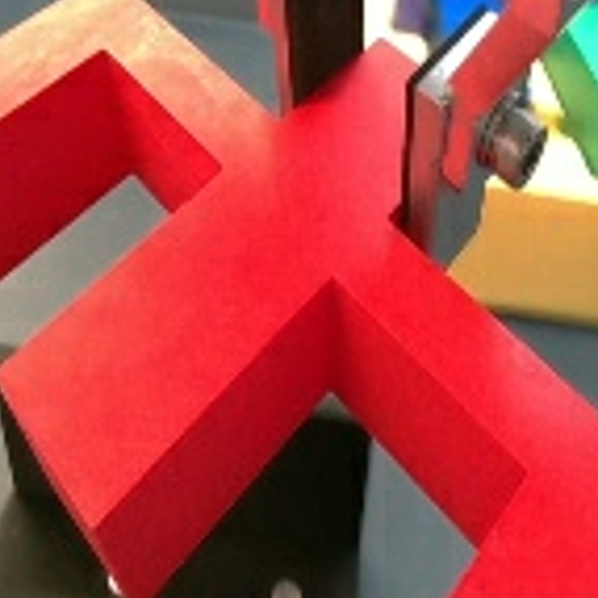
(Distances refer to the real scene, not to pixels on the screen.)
How far are the point at (31, 424) and the point at (378, 14) from each other?
15.1 inches.
What distance separates the point at (227, 399) from the point at (345, 144)?
2.0 inches.
Which one is more in the foreground, the point at (345, 144) or the point at (378, 14)?
The point at (345, 144).
Could you estimate how far the point at (382, 94) is from the camera?
5.8 inches.
How far off is the point at (43, 382) from whoever took this picture?
4.4 inches.
Estimate the camera's range to the point at (227, 399).
4.5 inches.
The point at (382, 94) is how far from the point at (503, 311)?
7.7 inches.
Next: depth of the point at (503, 311) minus depth of the point at (31, 424).
8.3 inches.
